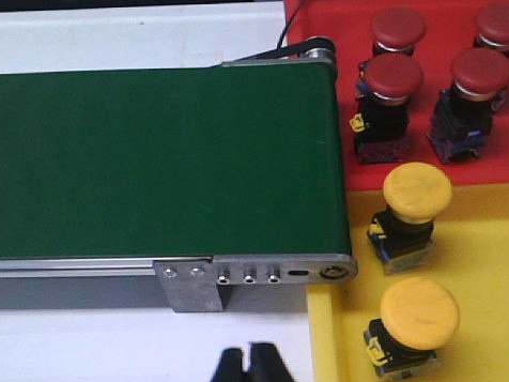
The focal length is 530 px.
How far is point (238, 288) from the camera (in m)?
0.36
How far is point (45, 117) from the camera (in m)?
0.35
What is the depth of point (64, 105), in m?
0.36
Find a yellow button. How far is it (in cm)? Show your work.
Position in the image: (420, 311)
Opposite edges: (394, 338), (444, 288)
Span in the image = sqrt((444 - 394)^2 + (338 - 288)^2) = 71 px
Physical span ≈ 3.7 cm
Depth = focal length * physical span / span in the image = 530 * 3.7 / 71 = 27.6 cm
